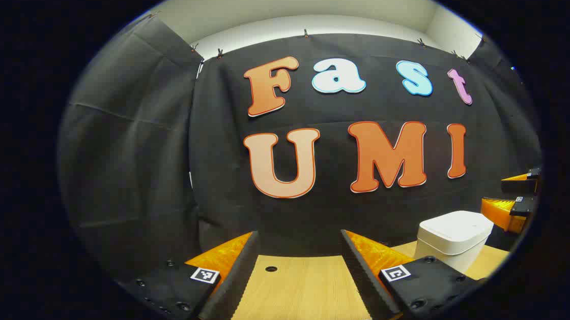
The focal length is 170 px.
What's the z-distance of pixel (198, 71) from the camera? 79.8 cm
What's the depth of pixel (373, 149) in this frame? 57.7 cm
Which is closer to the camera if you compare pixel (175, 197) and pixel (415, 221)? Pixel (415, 221)
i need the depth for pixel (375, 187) 56.8 cm
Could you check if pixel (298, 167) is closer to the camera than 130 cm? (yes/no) Yes
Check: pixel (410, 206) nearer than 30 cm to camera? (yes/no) No
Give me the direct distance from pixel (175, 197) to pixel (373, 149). 88.6 cm
